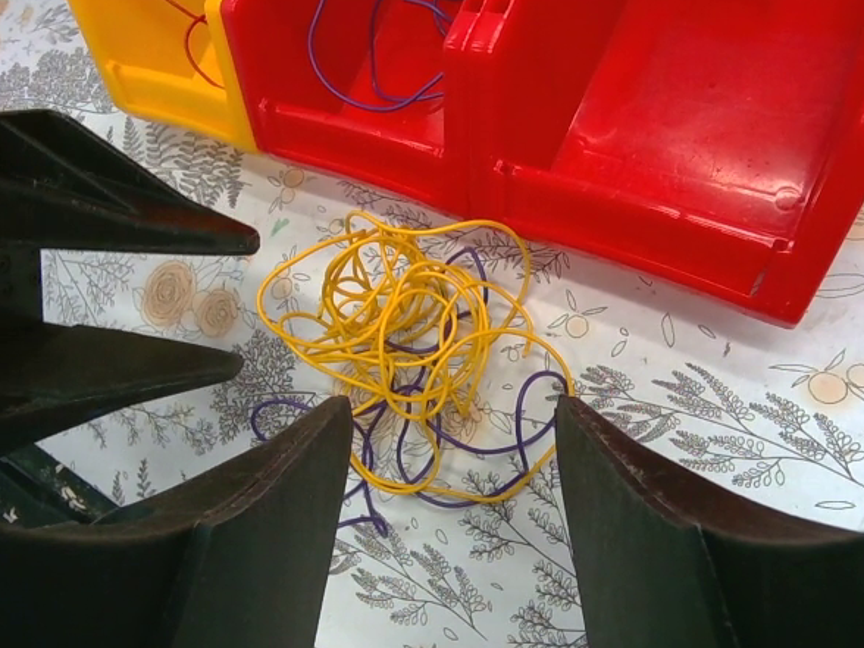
the yellow bin at (135, 21) from gripper fingertips: 11.7 inches
